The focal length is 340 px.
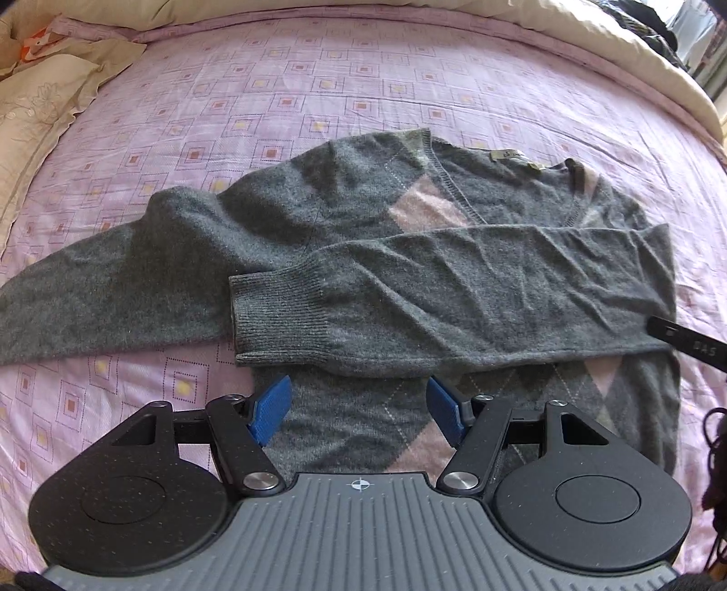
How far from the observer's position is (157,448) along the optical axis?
6.6 centimetres

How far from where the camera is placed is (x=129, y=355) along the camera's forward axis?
0.213 metres

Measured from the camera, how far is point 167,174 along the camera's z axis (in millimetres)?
270

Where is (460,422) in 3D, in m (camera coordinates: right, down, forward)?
(0.032, 0.037, 0.098)

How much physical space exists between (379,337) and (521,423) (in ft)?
0.455

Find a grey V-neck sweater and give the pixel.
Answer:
(345,213)

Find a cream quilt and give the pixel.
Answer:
(590, 40)

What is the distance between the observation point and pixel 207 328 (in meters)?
0.217

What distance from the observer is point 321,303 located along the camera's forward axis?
226 mm

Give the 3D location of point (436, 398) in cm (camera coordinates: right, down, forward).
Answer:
(3.0, 3.7, 12.8)

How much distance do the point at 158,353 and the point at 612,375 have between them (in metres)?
0.360

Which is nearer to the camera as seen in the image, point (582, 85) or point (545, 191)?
point (545, 191)

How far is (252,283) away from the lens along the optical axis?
22.4 cm

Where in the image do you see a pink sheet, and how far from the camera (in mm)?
[318,90], 321 mm

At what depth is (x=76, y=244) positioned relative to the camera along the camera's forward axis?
0.785 feet

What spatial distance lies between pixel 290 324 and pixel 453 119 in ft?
0.886

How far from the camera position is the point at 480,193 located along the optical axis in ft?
0.890

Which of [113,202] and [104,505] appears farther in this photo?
[113,202]

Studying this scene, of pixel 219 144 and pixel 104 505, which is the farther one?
pixel 219 144

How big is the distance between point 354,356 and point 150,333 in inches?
5.91
